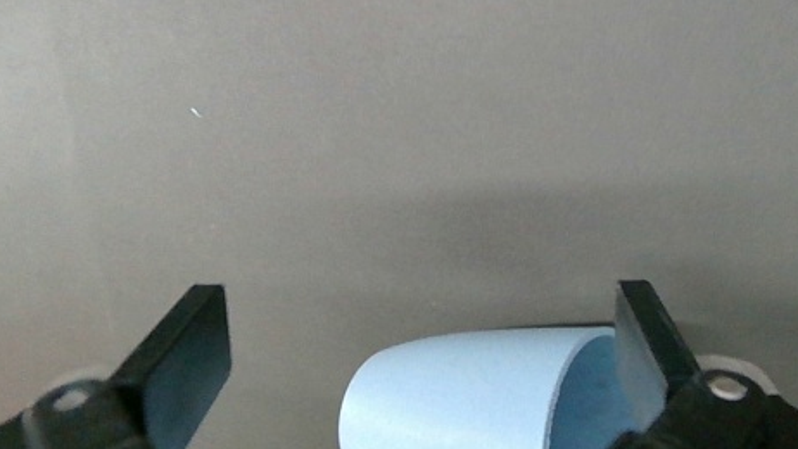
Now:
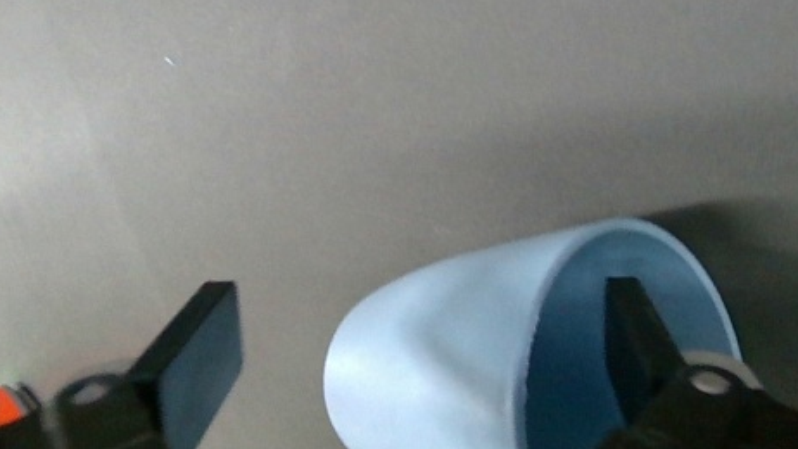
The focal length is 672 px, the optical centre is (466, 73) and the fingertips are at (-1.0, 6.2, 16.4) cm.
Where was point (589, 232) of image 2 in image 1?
[595, 332]
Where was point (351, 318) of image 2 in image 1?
[371, 368]
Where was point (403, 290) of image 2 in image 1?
[427, 353]
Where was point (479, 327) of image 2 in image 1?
[503, 395]
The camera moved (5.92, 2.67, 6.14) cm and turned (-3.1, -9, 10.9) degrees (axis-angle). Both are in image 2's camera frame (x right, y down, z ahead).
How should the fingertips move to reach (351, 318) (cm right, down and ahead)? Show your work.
In image 1: (371, 368)
Lens distortion: small
Without the rotation = (371, 368) rotated by (3.1, 9, -10.9) degrees = (530, 327)
Disparity in x = 530 - 351 = 179 px
Pixels from centre = 530 - 466 = 64 px
Depth = (focal length * move right - pixels from centre * move ahead) / disparity = (672 * 5.92 - 64 * 6.14) / 179 = (3978.24 - 392.96) / 179 = 3585.28 / 179 = 20.0 cm
Right of the camera = (x - centre x) * depth / focal length = (351 - 466) * 20.0 / 672 = -3.4 cm
Down from the camera = (y - centre y) * depth / focal length = (318 - 73) * 20.0 / 672 = 7.3 cm
Offset = (right, down, depth) - fingertips = (-3.4, 7.3, 20.0) - (-1.0, 6.2, 16.4) = (-2.4, 1.1, 3.6) cm
Between the fingers? no
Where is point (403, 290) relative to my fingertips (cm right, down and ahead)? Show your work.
In image 1: (427, 353)
Lens distortion: small
Without the rotation = (427, 353) rotated by (3.1, 9, -10.9) degrees = (582, 306)
Disparity in x = 582 - 403 = 179 px
Pixels from centre = 582 - 466 = 116 px
Depth = (focal length * move right - pixels from centre * move ahead) / disparity = (672 * 5.92 - 116 * 6.14) / 179 = (3978.24 - 712.24) / 179 = 3266 / 179 = 18.2 cm
Right of the camera = (x - centre x) * depth / focal length = (403 - 466) * 18.2 / 672 = -1.7 cm
Down from the camera = (y - centre y) * depth / focal length = (290 - 73) * 18.2 / 672 = 5.9 cm
Offset = (right, down, depth) - fingertips = (-1.7, 5.9, 18.2) - (-1.0, 6.2, 16.4) = (-0.7, -0.3, 1.8) cm
Between the fingers? no
